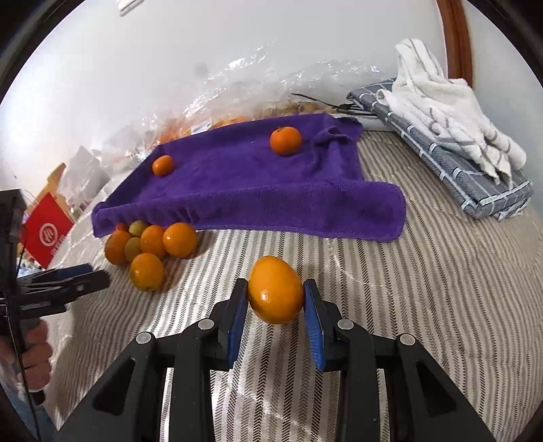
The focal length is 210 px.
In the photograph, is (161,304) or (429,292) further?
(161,304)

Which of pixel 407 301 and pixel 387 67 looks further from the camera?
pixel 387 67

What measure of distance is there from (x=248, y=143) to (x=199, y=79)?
27.3cm

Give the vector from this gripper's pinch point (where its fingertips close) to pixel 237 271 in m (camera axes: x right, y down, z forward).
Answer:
(-0.031, -0.005, 0.030)

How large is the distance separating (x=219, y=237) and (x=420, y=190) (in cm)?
21.2

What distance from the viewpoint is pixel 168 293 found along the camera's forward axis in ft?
0.511

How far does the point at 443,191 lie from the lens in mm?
173

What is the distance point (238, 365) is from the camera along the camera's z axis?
0.107 metres

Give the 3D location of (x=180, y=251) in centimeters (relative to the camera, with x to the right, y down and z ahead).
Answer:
(-8.3, 1.7, 17.0)

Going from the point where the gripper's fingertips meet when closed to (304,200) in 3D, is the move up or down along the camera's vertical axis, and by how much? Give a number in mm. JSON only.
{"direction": "up", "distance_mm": 60}

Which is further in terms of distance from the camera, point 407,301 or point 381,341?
point 407,301

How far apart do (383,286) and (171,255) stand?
0.609 ft

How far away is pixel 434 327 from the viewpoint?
0.309ft

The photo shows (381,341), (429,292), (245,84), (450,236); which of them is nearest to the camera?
(381,341)

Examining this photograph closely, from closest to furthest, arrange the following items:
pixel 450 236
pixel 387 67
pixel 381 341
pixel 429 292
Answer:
pixel 381 341
pixel 429 292
pixel 450 236
pixel 387 67

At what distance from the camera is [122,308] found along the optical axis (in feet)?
0.491

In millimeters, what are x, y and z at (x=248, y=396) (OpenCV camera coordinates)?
(-16, 94, 92)

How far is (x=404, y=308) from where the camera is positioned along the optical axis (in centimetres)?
11.0

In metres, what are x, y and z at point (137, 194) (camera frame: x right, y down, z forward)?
(-0.230, -0.062, 0.290)

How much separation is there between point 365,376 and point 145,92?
680mm

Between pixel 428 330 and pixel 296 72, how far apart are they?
415 millimetres

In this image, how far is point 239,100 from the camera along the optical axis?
1.203 feet

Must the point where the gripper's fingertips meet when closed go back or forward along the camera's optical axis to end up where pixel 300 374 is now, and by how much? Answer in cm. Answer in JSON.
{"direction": "back", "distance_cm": 3.1}

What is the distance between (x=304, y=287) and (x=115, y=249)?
20.2 centimetres

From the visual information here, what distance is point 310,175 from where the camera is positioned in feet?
0.717

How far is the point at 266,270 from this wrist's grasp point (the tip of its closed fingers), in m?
0.023

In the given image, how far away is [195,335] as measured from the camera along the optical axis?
6.9 cm
